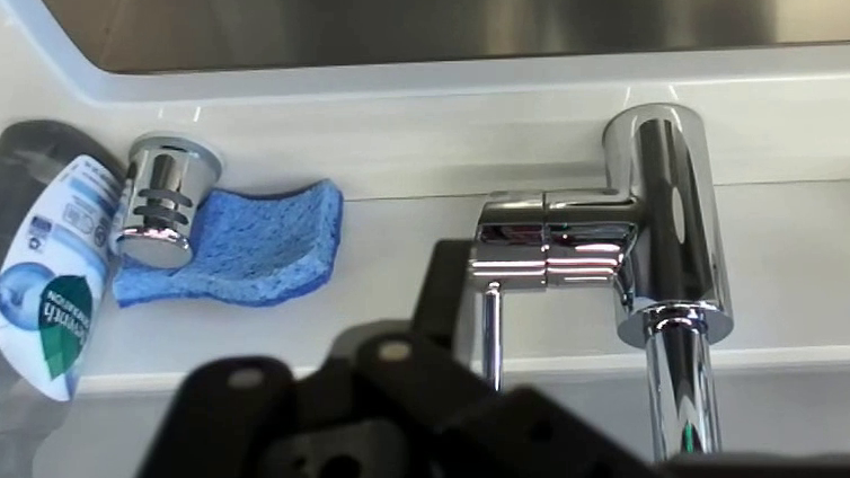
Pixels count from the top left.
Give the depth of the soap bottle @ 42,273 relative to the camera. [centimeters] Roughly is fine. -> Somewhere near 37 centimeters.
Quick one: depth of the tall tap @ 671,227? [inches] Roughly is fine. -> I'd estimate 15 inches.
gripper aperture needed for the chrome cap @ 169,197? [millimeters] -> Best guess: 35 millimeters.
